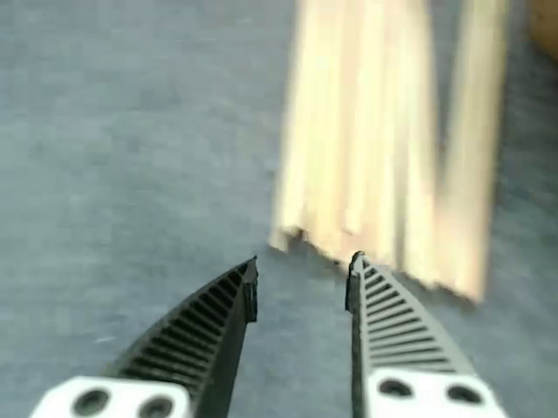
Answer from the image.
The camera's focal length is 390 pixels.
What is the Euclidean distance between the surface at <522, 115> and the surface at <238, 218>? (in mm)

Just about 133 mm.

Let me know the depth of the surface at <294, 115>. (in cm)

The depth is 19.6 cm.

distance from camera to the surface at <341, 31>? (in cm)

19.6 cm or so.

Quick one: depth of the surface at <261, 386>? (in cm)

The camera is 15.8 cm from the surface at <261, 386>.

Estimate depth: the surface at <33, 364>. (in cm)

Close to 18.3 cm.

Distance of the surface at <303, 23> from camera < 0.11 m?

Nope.

